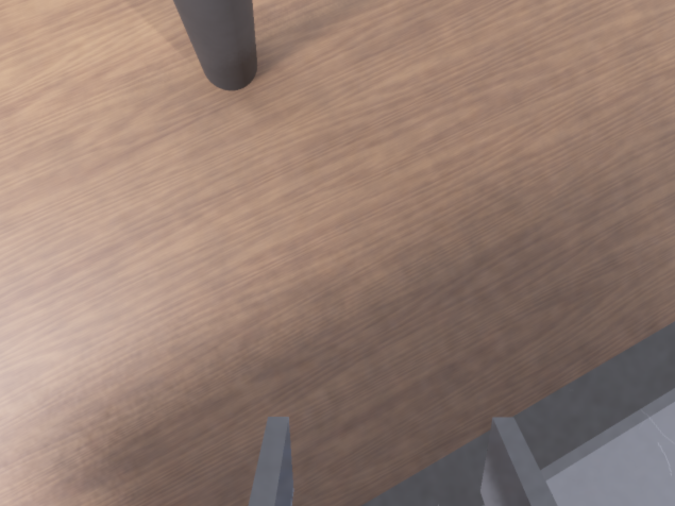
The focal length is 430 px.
### How much distance lies between point (155, 224) and point (388, 343), point to point, in meters?
around 0.451 meters

### camera to point (407, 155) distance pls
I need it in meters.
around 0.762 meters

### Tell me how far into the scene point (573, 352) sits, measured from the camera. I need it in meters.
around 0.838 meters

### Estimate depth: point (155, 224). I need it in meters.
around 0.703 meters

### What's the difference between how far point (388, 343) is and how far point (662, 368) is from the camera, in meters?
around 0.641 meters

### How far is point (179, 353) from where the picture was taken, in meters?
around 0.722 meters

